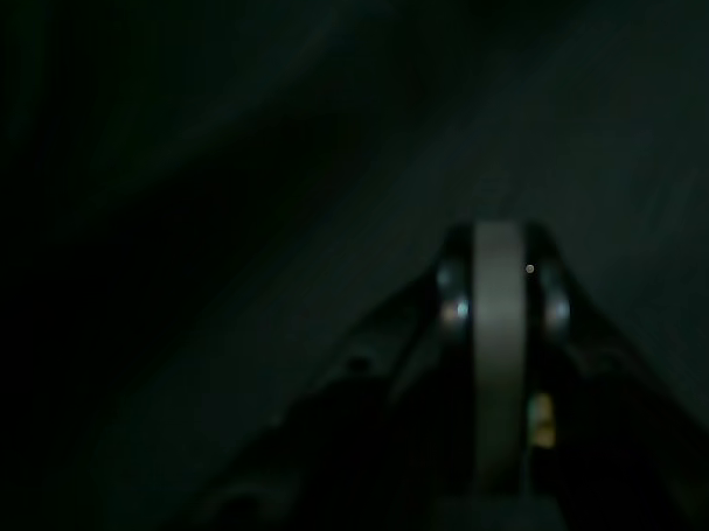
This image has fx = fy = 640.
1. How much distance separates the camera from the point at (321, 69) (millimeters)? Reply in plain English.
The point at (321, 69) lies at roughly 175mm from the camera.
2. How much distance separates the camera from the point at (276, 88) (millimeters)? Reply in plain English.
The point at (276, 88) lies at roughly 183mm from the camera.
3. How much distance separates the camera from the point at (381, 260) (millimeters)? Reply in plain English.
The point at (381, 260) lies at roughly 170mm from the camera.
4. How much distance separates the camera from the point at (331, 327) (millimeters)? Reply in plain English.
The point at (331, 327) lies at roughly 179mm from the camera.
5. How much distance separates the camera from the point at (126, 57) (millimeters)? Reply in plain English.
The point at (126, 57) lies at roughly 209mm from the camera.
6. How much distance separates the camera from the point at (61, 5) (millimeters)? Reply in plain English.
The point at (61, 5) lies at roughly 223mm from the camera.
